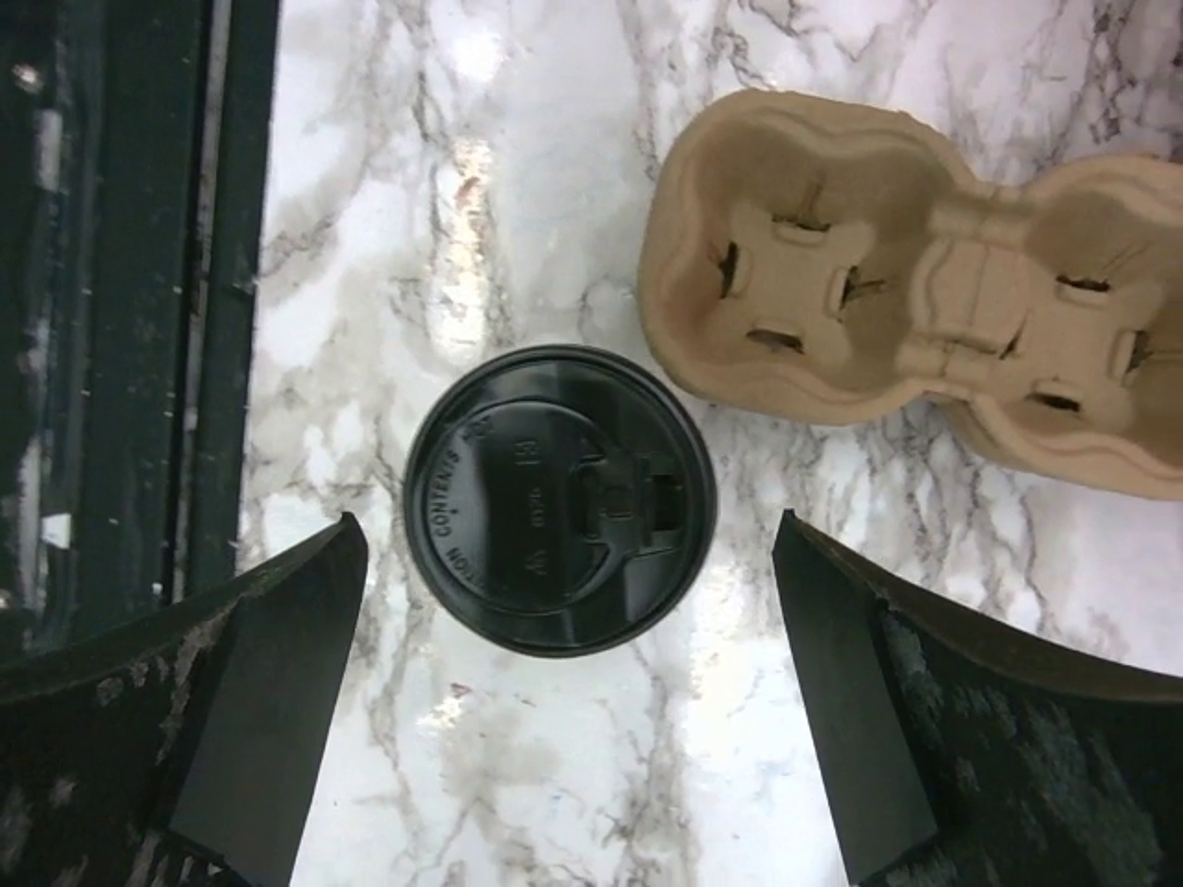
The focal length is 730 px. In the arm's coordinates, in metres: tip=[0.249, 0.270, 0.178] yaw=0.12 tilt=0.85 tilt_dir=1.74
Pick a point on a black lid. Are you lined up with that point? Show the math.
Black lid: at (561, 498)
Going straight down, the gripper lands at: (584, 514)
Error right in the picture ≈ -0.005 m
Error up in the picture ≈ 0.005 m
Picture right, in the arm's axes = (cos(yaw), sin(yaw)) = (cos(0.12), sin(0.12)) = (0.993, 0.120)
Picture up, in the arm's axes = (-sin(yaw), cos(yaw)) = (-0.120, 0.993)
Move = error right × picture right + error up × picture up = -0.005 × (0.993, 0.120) + 0.005 × (-0.120, 0.993) = (-0.006, 0.004) m
Goal = tip + move = (0.249, 0.270) + (-0.006, 0.004) = (0.243, 0.274) m
Length of the move = √((-0.006)² + 0.004²) = 0.007 m
Lined up (within 0.02 m)? 0.007 < 0.02, so yes
